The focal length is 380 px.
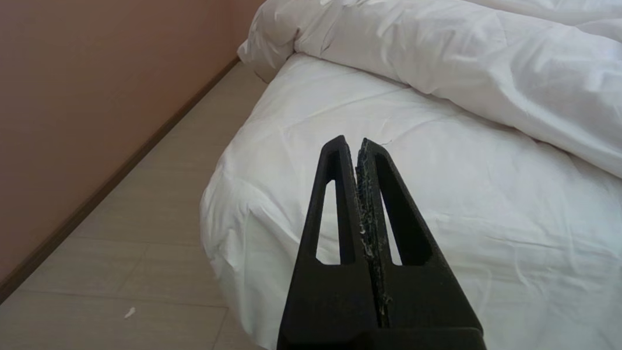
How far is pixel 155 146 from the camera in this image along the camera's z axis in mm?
1594

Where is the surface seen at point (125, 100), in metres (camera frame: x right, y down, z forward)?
(-0.669, -0.269, 1.388)

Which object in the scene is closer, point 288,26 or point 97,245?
point 288,26

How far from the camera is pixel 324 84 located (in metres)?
0.565

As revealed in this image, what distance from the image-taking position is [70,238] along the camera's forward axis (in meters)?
1.144

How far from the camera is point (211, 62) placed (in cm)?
208.7

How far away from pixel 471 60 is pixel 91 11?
48.26 inches

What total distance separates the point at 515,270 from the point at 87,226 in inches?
47.65

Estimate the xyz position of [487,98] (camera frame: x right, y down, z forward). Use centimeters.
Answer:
(19.6, -8.4, 40.4)

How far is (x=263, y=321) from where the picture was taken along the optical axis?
1.435ft

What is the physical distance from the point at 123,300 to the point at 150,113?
0.839 metres

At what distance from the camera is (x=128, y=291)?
0.969 metres

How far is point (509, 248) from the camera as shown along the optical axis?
33.3cm

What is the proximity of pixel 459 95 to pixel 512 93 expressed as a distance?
7.1cm

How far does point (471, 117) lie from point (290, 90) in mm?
260

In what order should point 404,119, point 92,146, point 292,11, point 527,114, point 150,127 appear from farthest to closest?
point 150,127 > point 92,146 > point 292,11 > point 404,119 > point 527,114

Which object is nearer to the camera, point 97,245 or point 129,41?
point 97,245

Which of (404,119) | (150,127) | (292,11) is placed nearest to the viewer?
(404,119)

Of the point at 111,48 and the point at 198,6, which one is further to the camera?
the point at 198,6

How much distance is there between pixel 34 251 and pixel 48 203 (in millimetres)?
132

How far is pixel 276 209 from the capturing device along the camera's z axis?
369 mm

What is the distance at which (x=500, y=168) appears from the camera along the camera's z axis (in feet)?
1.207

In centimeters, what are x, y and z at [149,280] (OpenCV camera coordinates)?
(-41.6, 27.2, 99.9)
